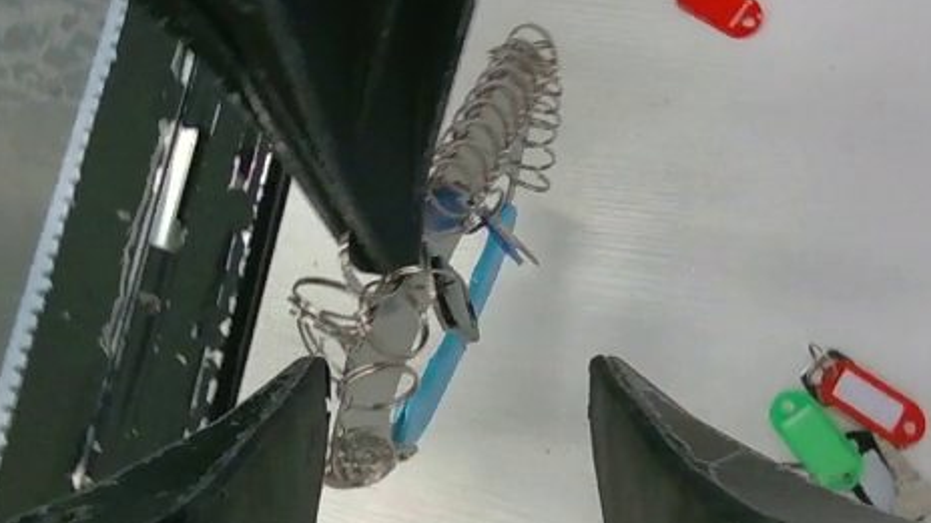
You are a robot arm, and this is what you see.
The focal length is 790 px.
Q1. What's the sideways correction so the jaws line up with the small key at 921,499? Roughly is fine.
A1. Right 0.20 meters.

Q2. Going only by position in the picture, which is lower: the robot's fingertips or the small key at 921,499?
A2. The small key at 921,499.

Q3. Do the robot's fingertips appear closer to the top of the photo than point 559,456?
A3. Yep.

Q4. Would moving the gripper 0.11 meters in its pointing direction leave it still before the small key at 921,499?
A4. Nope.

